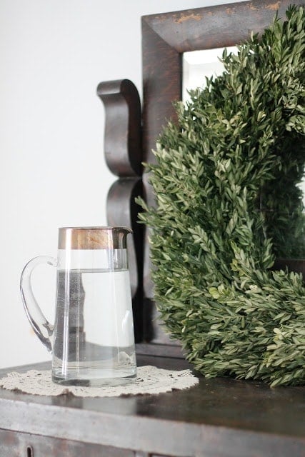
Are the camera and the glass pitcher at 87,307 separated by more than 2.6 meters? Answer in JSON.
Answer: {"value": false}
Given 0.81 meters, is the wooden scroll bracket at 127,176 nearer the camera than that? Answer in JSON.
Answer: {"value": false}
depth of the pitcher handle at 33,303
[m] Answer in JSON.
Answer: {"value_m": 1.65}
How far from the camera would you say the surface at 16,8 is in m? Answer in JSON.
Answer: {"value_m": 2.13}
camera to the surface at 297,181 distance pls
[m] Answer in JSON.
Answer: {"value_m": 1.73}
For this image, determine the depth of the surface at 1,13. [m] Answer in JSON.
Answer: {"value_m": 2.15}
